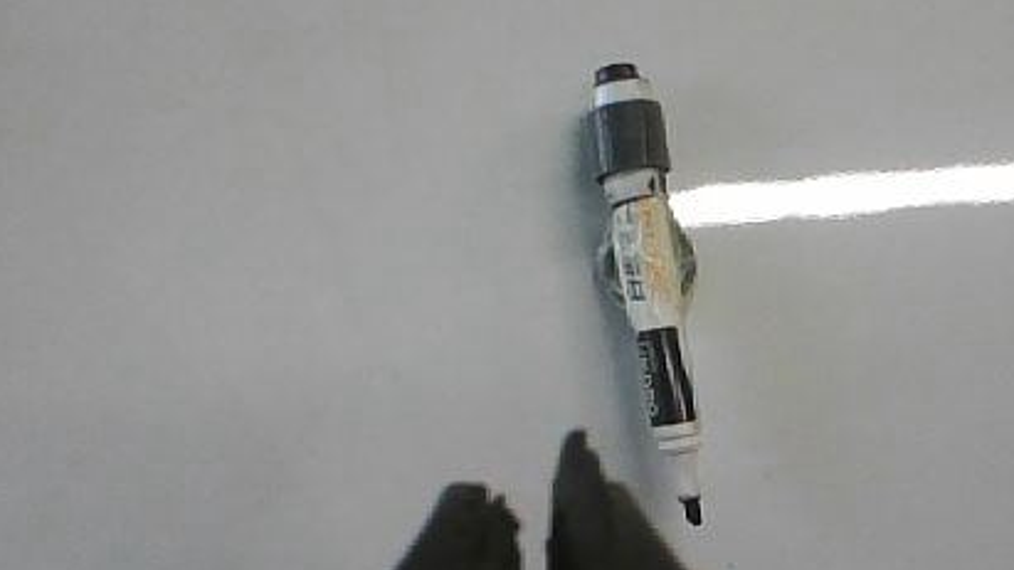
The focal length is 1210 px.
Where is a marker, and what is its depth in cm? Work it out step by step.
Position in the image: (625, 112)
Endpoints: (617, 64), (688, 522)
Apparent span = sqrt((688 - 617)^2 + (522 - 64)^2) = 463 px
Actual span ≈ 13.7 cm
Depth = focal length * actual span / apparent span = 1210 * 13.7 / 463 = 35.8 cm
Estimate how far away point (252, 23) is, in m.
0.386
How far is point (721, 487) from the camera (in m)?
0.384
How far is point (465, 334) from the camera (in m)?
0.384
